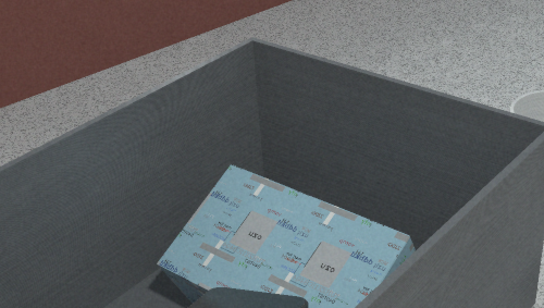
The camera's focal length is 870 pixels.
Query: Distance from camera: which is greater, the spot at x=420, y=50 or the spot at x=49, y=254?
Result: The spot at x=420, y=50
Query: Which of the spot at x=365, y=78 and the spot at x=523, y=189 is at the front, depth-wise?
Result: The spot at x=523, y=189
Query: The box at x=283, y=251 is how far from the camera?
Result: Approximately 65.7 centimeters
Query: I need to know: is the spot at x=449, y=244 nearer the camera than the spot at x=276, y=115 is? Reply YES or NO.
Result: YES
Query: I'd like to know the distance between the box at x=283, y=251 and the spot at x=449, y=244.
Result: Approximately 15.9 centimeters
